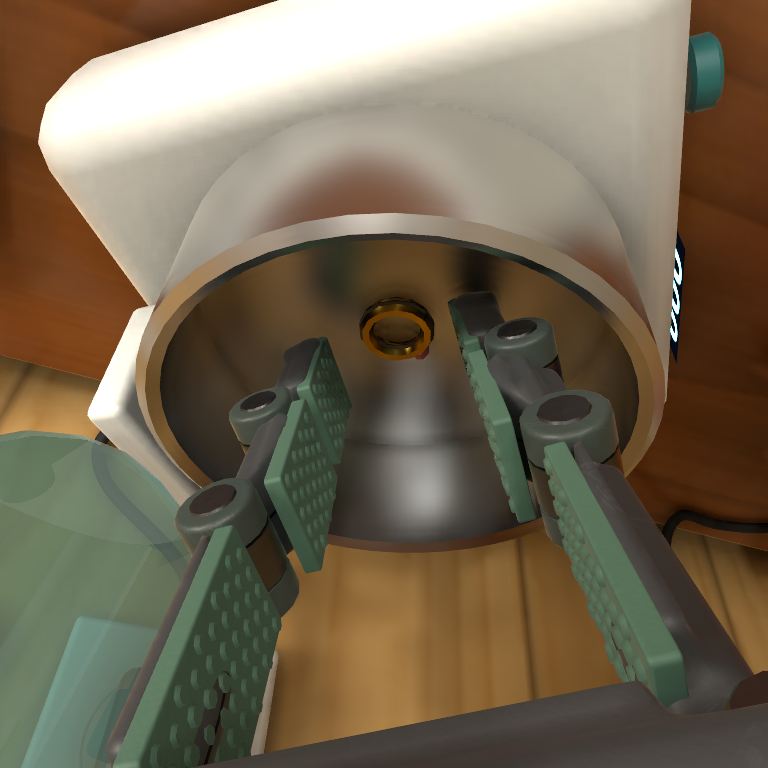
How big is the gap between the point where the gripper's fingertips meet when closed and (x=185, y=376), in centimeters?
6.4

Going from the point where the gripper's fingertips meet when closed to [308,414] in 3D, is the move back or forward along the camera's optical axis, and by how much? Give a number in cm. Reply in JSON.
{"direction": "back", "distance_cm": 2.3}

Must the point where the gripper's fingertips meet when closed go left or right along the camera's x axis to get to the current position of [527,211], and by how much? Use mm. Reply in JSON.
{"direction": "right", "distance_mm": 25}

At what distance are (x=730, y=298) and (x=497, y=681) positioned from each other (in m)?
0.205

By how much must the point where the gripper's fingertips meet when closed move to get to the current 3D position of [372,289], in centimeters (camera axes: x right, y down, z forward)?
(-0.7, -2.8, 1.7)

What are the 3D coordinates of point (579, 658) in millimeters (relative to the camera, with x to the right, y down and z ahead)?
(102, 144, 334)

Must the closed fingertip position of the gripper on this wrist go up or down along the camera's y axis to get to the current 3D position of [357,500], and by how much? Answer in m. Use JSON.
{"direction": "down", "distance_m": 0.041}

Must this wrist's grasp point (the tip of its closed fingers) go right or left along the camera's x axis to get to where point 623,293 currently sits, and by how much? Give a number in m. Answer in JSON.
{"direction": "right", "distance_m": 0.046}

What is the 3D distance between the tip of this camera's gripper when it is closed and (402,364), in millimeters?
41

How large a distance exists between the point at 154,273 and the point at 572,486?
14.7cm

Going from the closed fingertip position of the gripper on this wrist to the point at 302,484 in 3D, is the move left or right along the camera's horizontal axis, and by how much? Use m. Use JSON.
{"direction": "left", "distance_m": 0.021}

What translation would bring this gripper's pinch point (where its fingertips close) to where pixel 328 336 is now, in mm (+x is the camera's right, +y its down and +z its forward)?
(-22, -15, 33)

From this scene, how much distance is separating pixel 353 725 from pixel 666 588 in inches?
9.53

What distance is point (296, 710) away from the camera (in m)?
0.271

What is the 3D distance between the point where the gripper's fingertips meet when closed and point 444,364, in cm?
4.3

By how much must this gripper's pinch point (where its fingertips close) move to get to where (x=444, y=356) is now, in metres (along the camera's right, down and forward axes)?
(0.016, -0.009, 0.037)

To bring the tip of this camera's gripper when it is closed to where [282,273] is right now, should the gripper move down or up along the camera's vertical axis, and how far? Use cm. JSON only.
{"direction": "up", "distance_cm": 3.2}

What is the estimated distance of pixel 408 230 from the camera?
0.121m

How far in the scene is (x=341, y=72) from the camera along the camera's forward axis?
0.147 meters

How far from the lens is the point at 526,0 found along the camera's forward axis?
13.6cm
